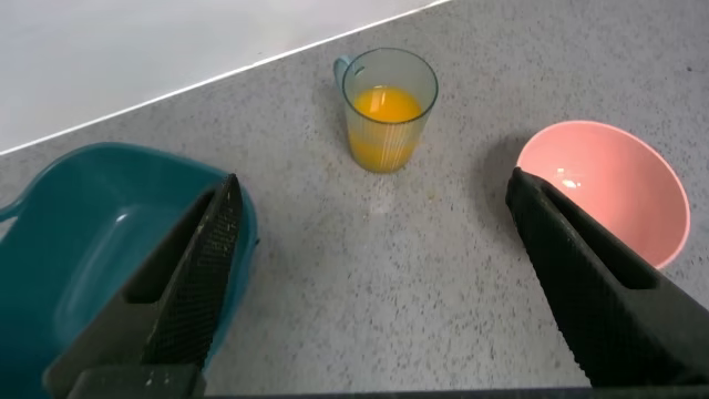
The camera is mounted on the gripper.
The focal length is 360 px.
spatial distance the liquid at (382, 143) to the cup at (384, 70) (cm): 7
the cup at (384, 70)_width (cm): 8
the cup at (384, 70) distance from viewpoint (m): 0.34
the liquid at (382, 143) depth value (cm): 33
